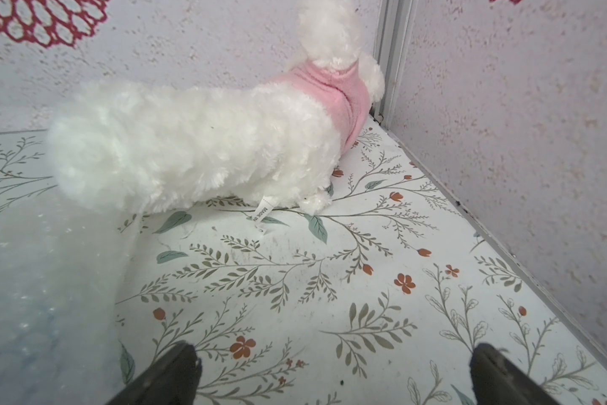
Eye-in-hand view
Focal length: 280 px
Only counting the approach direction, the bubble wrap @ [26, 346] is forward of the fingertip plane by 1.1 centimetres.
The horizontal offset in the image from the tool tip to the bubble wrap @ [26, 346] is 12.0 centimetres left.
